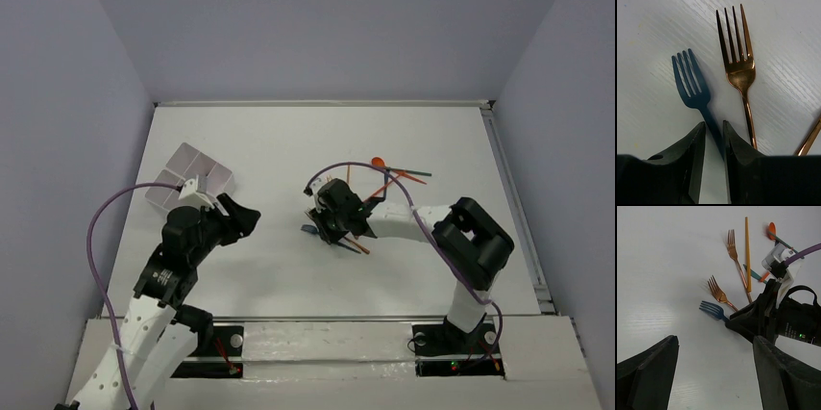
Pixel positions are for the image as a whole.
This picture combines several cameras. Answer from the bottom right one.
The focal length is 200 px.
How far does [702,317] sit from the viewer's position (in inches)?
14.35

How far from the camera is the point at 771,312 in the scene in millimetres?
284

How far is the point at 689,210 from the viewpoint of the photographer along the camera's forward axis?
0.39 m

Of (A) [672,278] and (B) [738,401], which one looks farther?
(B) [738,401]

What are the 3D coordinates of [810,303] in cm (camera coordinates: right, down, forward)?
(28.0, -1.4, 61.4)

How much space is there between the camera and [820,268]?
69.7 cm

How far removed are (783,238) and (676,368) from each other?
0.46 metres

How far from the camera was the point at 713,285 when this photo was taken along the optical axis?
391mm

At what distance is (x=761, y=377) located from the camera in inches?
4.44

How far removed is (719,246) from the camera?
421mm

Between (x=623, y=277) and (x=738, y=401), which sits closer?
(x=623, y=277)

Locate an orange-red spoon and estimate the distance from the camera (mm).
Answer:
[771,229], 534 mm

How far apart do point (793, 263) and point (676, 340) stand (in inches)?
7.41

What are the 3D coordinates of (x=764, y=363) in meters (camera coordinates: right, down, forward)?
(0.024, 0.029, 0.106)

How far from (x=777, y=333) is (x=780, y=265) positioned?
0.365ft

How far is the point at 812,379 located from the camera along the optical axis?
6.6 centimetres

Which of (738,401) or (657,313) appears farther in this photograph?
(738,401)

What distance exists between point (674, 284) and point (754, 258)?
22.6 cm
